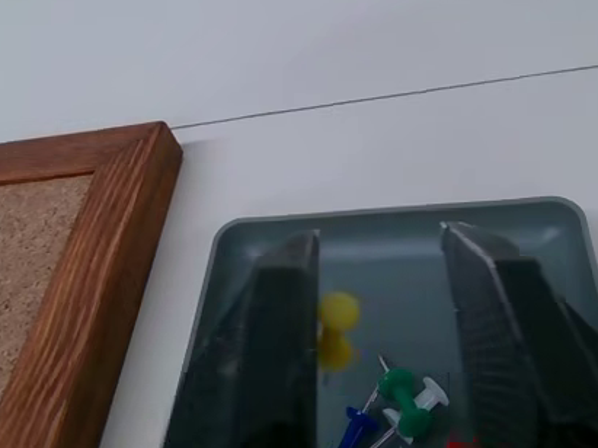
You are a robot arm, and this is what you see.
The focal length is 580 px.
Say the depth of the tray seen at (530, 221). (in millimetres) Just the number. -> 137
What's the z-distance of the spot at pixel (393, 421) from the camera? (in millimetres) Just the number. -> 120
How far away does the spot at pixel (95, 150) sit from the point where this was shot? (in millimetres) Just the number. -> 181
